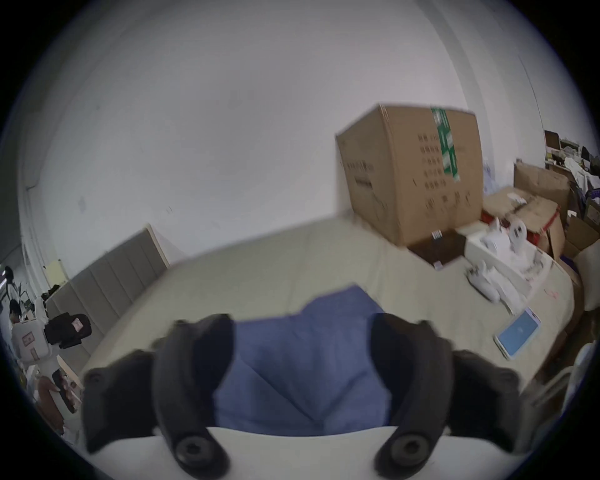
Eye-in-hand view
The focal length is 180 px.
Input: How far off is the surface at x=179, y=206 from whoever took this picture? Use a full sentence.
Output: Along the camera's viewing axis, the surface at x=179, y=206 is 1069 millimetres out.
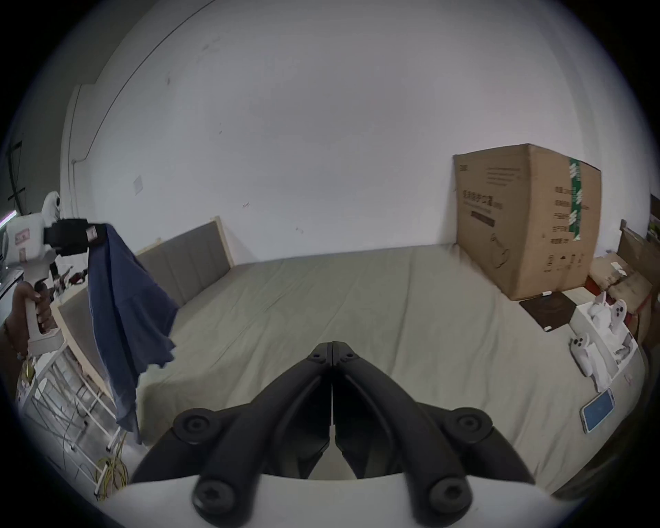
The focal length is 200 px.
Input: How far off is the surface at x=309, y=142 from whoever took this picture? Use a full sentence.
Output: Along the camera's viewing axis, the surface at x=309, y=142 is 927 millimetres out.
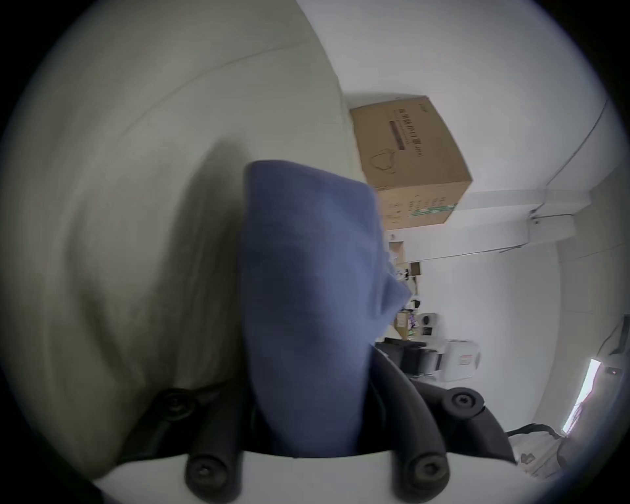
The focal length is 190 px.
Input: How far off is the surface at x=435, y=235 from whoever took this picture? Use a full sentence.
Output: Along the camera's viewing axis, the surface at x=435, y=235 is 3246 millimetres out.
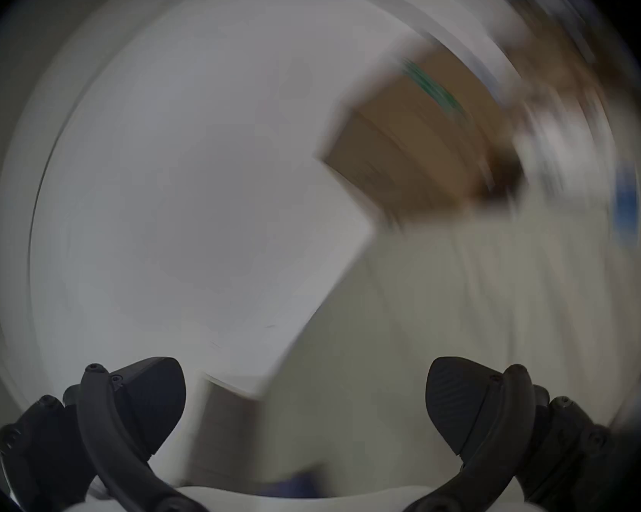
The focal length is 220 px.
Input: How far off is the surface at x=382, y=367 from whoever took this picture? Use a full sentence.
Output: Along the camera's viewing axis, the surface at x=382, y=367 is 500 millimetres out.
